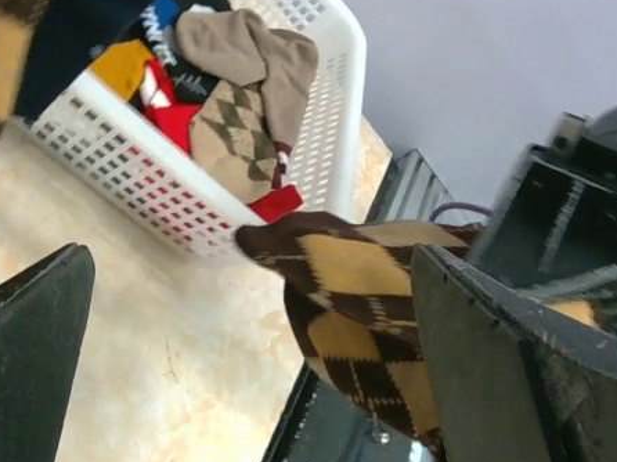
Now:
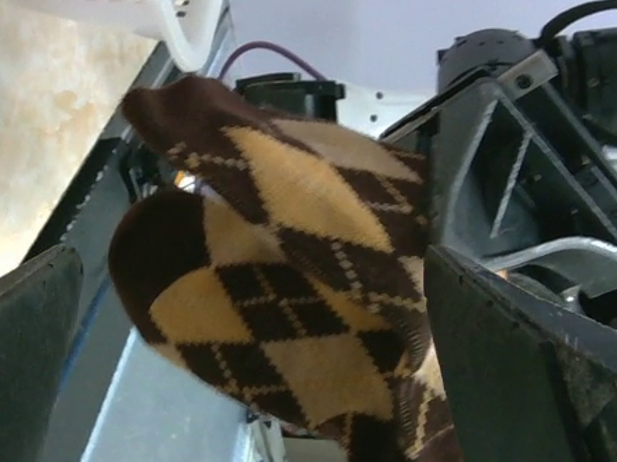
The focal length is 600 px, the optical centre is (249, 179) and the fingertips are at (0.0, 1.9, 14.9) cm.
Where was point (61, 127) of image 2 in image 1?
[272, 343]
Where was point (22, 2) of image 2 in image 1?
[205, 265]
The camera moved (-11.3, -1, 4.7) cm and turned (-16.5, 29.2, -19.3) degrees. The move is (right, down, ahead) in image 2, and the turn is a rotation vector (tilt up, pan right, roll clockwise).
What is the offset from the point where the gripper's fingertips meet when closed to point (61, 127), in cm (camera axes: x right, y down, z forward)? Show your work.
Match in image 1: (272, 343)
Lens distortion: small
Corrected for the turn = (272, 343) rotated by (16.5, -29.2, 19.3) degrees = (-81, 118)
Disparity in x = -81 - 61 = -142 px
Pixels from centre = -81 - 249 = -330 px
Depth = (focal length × move right - pixels from centre × move ahead) / disparity = (600 × (-11.3) - (-330) × 4.7) / (-142) = (-6780 - (-1551)) / (-142) = -5229 / (-142) = 36.8 cm
Right of the camera = (x - centre x) × depth / focal length = (61 - 249) × 36.8 / 600 = -11.5 cm
Down from the camera = (y - centre y) × depth / focal length = (127 - 179) × 36.8 / 600 = -3.2 cm
From the fingertips = (right, down, depth) - fingertips = (-11.5, -3.2, 36.8) - (0.0, 1.9, 14.9) = (-11.5, -5.1, 21.9) cm
Between the fingers? no
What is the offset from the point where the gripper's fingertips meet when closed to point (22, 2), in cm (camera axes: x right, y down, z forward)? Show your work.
Match in image 1: (205, 265)
Lens distortion: small
Corrected for the turn = (205, 265) rotated by (16.5, -29.2, 19.3) degrees = (-145, 6)
Disparity in x = -145 - 22 = -167 px
Pixels from centre = -145 - 249 = -394 px
Depth = (focal length × move right - pixels from centre × move ahead) / disparity = (600 × (-11.3) - (-394) × 4.7) / (-167) = (-6780 - (-1851.8)) / (-167) = -4928.2 / (-167) = 29.5 cm
Right of the camera = (x - centre x) × depth / focal length = (22 - 249) × 29.5 / 600 = -11.2 cm
Down from the camera = (y - centre y) × depth / focal length = (2 - 179) × 29.5 / 600 = -8.7 cm
From the fingertips = (right, down, depth) - fingertips = (-11.2, -8.7, 29.5) - (0.0, 1.9, 14.9) = (-11.2, -10.6, 14.6) cm
Between the fingers? no
